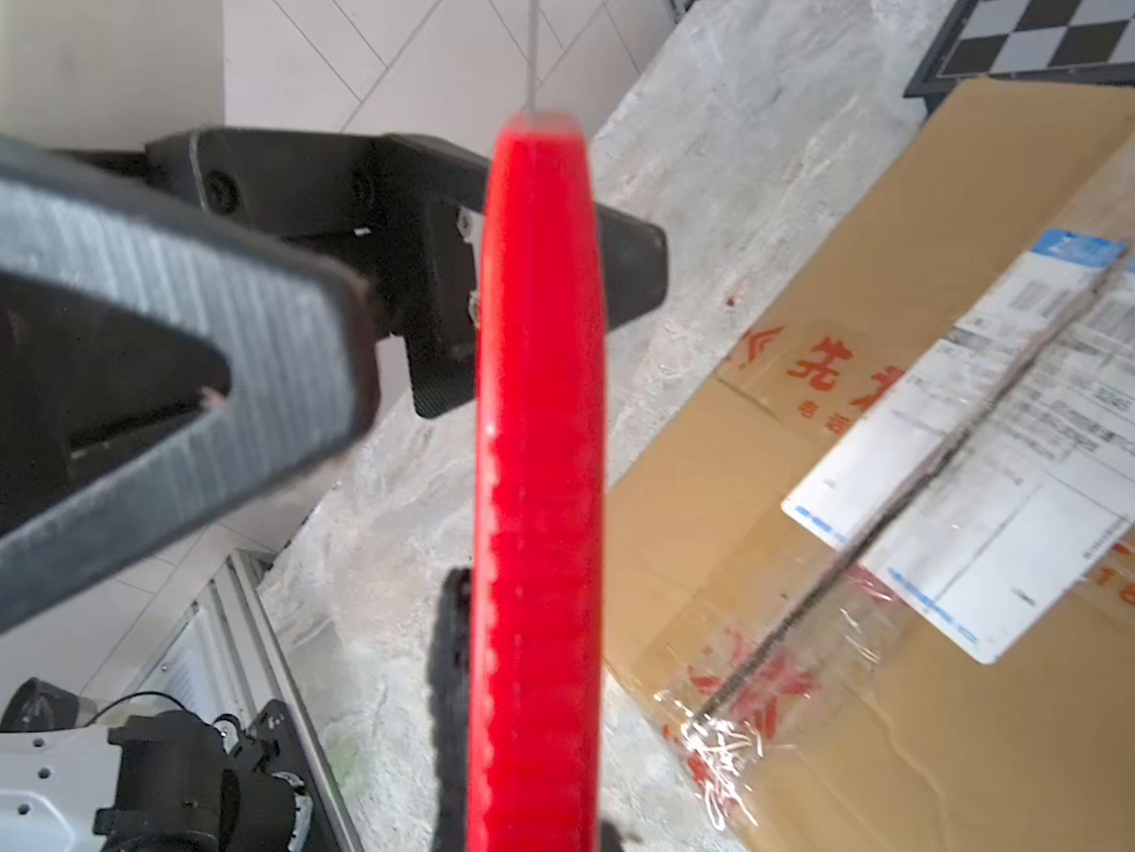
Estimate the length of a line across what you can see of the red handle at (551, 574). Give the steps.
Actual span ≈ 1.1 cm
Edge pixels: (474, 573), (600, 576)
Span in the image = √((600 - 474)² + (576 - 573)²) = 126 px
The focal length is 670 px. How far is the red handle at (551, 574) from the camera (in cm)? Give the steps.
Distance from the camera = focal length × actual span / span in the image = 670 × 1.1 / 126 = 5.8 cm
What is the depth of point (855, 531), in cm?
22.4
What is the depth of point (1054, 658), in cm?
18.4
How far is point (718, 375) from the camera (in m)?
0.29
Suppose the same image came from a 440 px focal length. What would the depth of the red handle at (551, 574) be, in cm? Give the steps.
Distance from the camera = focal length × actual span / span in the image = 440 × 1.1 / 126 = 3.8 cm
